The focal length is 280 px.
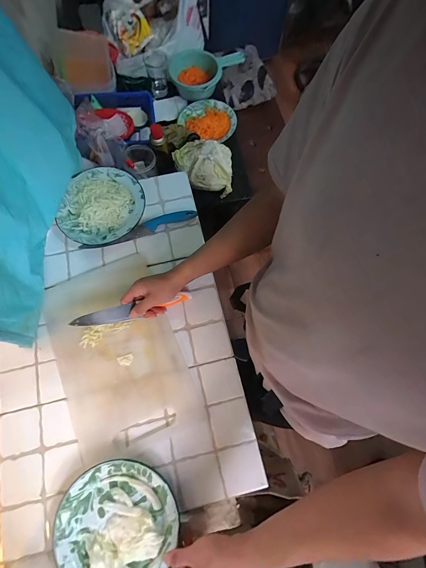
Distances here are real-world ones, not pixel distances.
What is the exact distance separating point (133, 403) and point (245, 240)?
0.396 metres

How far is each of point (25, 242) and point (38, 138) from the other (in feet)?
0.789

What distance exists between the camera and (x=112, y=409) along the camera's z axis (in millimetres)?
564

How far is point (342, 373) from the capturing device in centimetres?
27.5

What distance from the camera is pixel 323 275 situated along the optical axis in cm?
28.4

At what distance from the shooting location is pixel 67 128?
0.695 metres

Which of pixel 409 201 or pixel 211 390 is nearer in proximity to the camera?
pixel 409 201

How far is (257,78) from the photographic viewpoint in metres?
1.436

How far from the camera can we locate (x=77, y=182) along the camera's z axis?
27.17 inches

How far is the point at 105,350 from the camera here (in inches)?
23.47

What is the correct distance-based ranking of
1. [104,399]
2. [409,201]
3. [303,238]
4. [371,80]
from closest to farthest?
[409,201] → [371,80] → [303,238] → [104,399]

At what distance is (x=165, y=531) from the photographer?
49.0 cm

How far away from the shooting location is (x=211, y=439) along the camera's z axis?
1.812 feet

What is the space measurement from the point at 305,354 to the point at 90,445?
1.562ft

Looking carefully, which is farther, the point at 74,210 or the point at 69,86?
the point at 69,86

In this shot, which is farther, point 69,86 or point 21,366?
point 69,86

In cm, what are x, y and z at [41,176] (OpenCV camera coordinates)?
(-38.6, -24.2, 62.6)

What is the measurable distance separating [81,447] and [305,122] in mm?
667

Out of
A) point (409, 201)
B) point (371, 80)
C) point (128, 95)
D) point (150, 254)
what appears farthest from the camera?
point (128, 95)

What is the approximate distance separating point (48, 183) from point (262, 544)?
79.4cm

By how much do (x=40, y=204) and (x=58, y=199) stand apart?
1.88 inches

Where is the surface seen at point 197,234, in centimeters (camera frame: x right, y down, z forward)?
(-3.9, -12.3, 68.7)

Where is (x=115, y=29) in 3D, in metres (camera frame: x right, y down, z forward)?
(-0.361, -0.947, 1.034)
